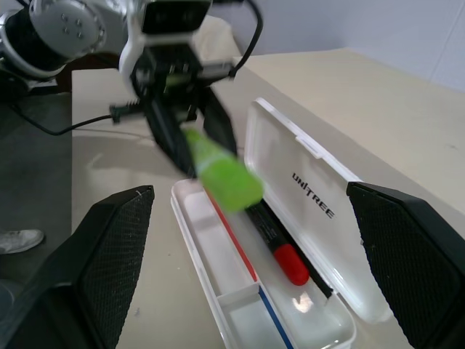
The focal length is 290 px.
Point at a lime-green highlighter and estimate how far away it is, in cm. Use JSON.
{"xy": [236, 188], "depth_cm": 16.7}
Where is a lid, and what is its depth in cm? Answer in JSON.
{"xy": [306, 181], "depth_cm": 23.4}
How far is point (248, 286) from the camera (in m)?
0.220
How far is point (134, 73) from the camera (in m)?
0.209
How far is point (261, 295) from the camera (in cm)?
22.2
